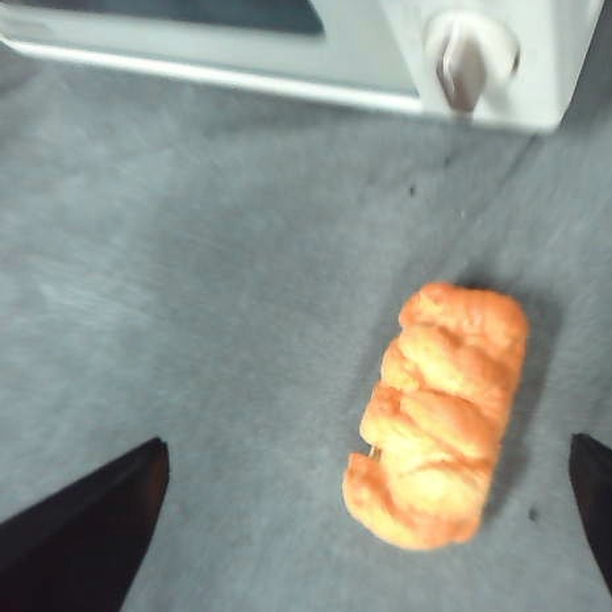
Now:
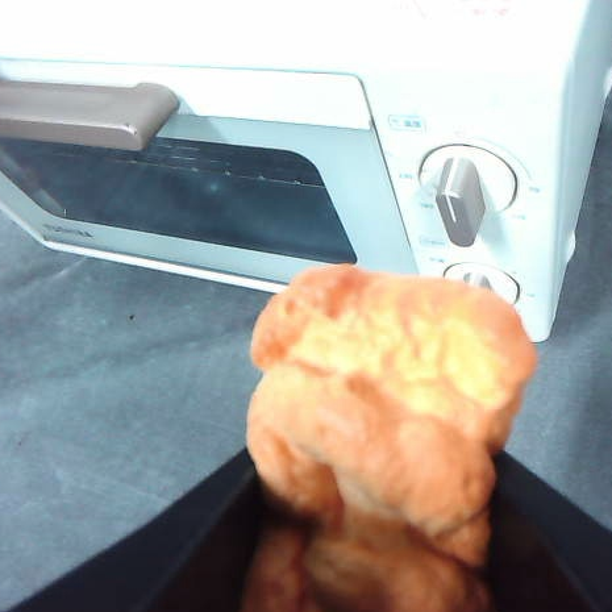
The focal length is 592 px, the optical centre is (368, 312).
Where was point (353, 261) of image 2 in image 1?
[322, 28]
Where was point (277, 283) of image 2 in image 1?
[248, 73]
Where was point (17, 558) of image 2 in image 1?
[11, 370]
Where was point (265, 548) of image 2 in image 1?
on the gripper
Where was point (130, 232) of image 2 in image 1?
[86, 18]
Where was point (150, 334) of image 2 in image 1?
[127, 144]
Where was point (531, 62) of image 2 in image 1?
out of view
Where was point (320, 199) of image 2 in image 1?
out of view
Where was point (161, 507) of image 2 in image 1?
[144, 324]
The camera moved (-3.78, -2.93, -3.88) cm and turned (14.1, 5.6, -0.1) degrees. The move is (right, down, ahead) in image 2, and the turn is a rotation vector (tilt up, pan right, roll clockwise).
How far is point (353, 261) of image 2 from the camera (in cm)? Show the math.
In image 1: (322, 28)
Lens distortion: small
Corrected for the turn = (322, 28) rotated by (-14.1, -5.6, 0.1) degrees = (269, 189)
Parallax in x = 269 - 353 = -84 px
Pixels from centre = 269 - 368 = -99 px
Depth = (focal length * move right - pixels from centre * move ahead) / parallax = (592 * (-3.78) - (-99) * (-3.88)) / (-84) = (-2237.76 - 384.12) / (-84) = -2621.88 / (-84) = 31.2 cm
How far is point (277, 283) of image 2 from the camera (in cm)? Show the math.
In image 1: (248, 73)
Lens distortion: small
Corrected for the turn = (248, 73) rotated by (-14.1, -5.6, 0.1) degrees = (196, 226)
Parallax in x = 196 - 277 = -81 px
Pixels from centre = 196 - 368 = -172 px
Depth = (focal length * move right - pixels from centre * move ahead) / parallax = (592 * (-3.78) - (-172) * (-3.88)) / (-81) = (-2237.76 - 667.36) / (-81) = -2905.12 / (-81) = 35.9 cm
